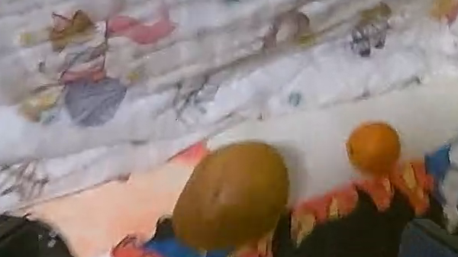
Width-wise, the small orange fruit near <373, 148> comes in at 3.5 centimeters.
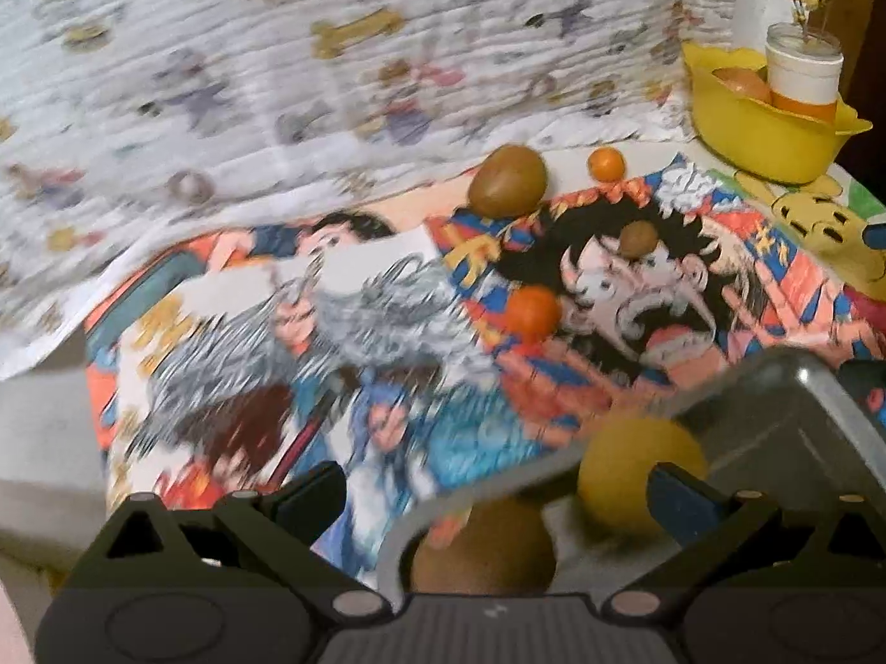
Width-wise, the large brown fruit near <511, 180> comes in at 5.4 centimeters.
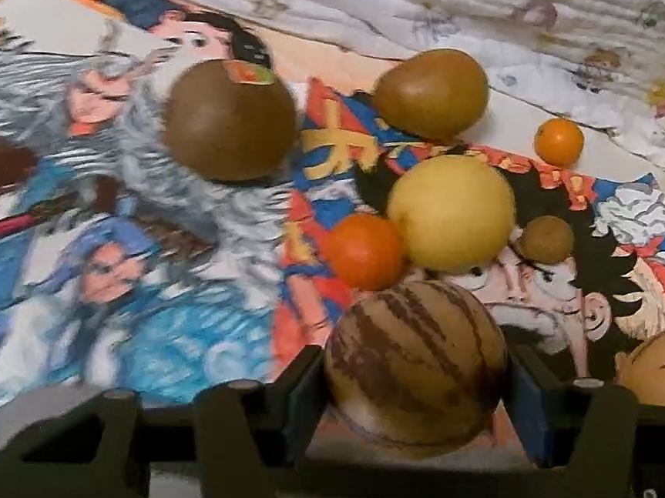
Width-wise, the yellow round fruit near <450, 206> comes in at 5.6 centimeters.
